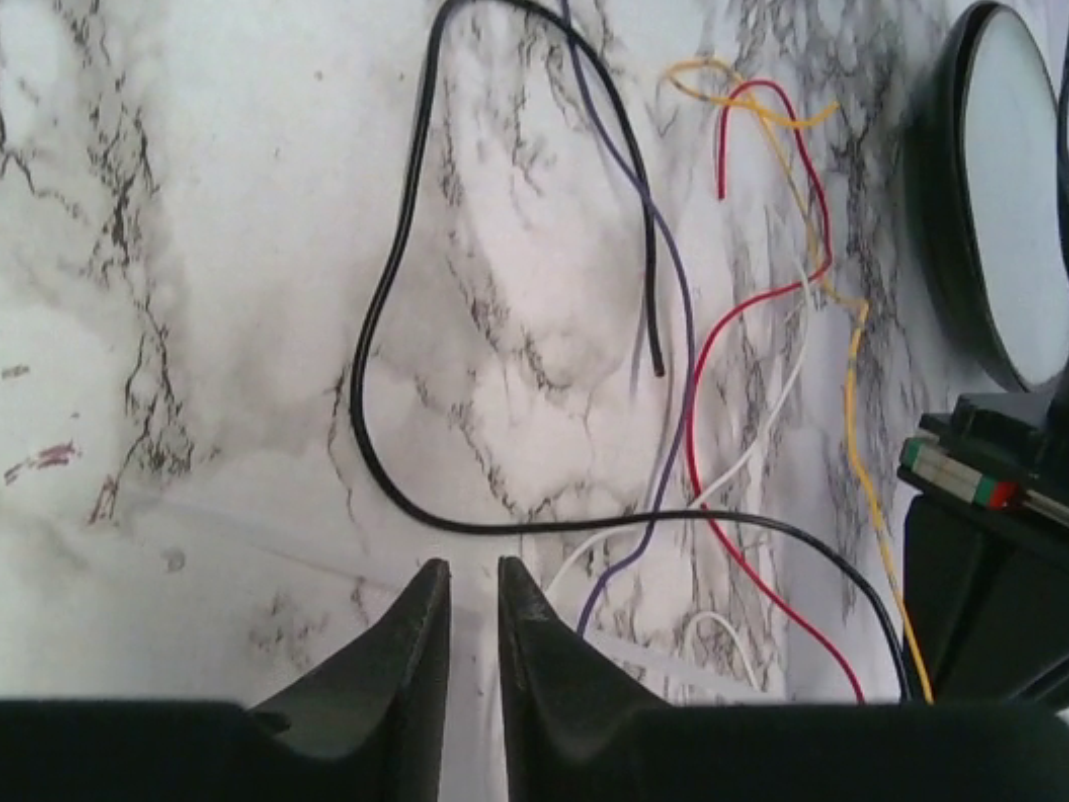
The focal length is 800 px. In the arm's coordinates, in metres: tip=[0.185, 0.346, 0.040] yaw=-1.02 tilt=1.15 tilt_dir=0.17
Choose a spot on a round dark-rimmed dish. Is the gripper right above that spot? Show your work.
Round dark-rimmed dish: pixel (940, 217)
Going straight down, the gripper lands at: (382, 584)
Offset right in the image ≈ 0.284 m
Offset up in the image ≈ 0.166 m
Image right, in the arm's axes = (cos(yaw), sin(yaw)) = (cos(-1.02), sin(-1.02)) = (0.523, -0.852)
Image up, in the arm's axes = (-sin(yaw), cos(yaw)) = (0.852, 0.523)
Move = offset right × image right + offset up × image up = 0.284 × (0.523, -0.852) + 0.166 × (0.852, 0.523) = (0.290, -0.155) m
Target = tip + move = (0.185, 0.346) + (0.290, -0.155) = (0.475, 0.191) m
Length of the move = √(0.290² + (-0.155)²) = 0.329 m
Lined up (within 0.02 m)? 0.329 ≥ 0.02, so no
